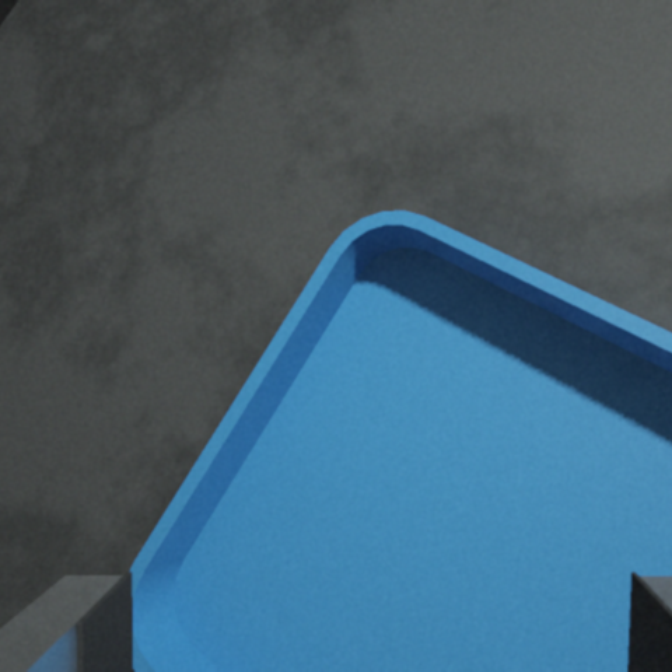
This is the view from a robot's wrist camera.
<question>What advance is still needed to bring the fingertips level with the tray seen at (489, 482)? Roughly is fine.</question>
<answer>13 centimeters.</answer>
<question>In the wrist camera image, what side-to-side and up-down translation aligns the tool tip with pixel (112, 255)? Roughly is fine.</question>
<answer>Left: 17 centimeters; up: 10 centimeters.</answer>
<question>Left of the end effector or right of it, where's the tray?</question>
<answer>Right.</answer>
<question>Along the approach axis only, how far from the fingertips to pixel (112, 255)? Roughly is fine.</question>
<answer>23 centimeters.</answer>
